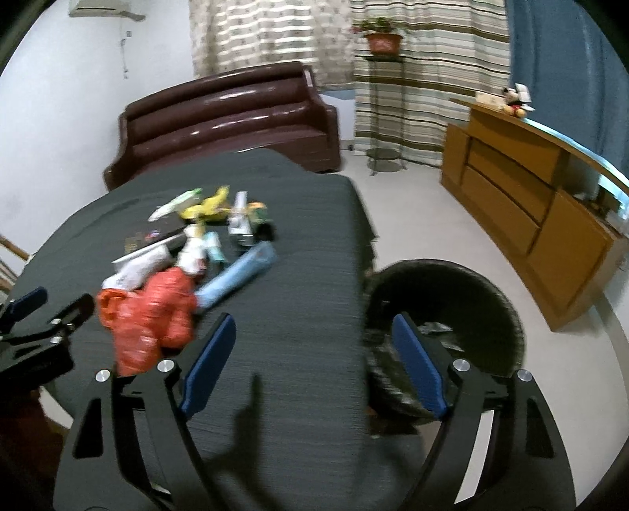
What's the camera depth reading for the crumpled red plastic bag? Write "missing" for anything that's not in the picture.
Roughly 5.7 inches.
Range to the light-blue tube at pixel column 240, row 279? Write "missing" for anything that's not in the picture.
The camera is 7.8 inches from the light-blue tube at pixel column 240, row 279.
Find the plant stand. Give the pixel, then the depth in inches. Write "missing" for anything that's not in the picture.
column 383, row 98, 63.9 inches
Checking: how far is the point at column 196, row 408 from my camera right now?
Roughly 2.4 inches from the viewpoint.
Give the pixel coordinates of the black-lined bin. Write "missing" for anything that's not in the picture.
column 452, row 267
